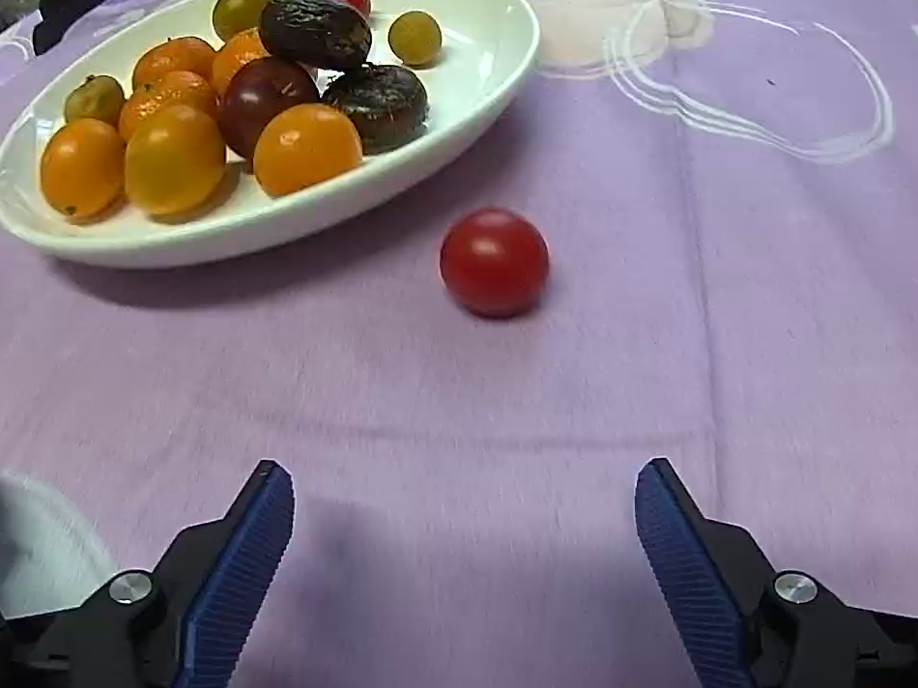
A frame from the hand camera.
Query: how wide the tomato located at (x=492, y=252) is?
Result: 30 millimetres
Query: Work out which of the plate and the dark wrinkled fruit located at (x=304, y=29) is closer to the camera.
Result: the dark wrinkled fruit
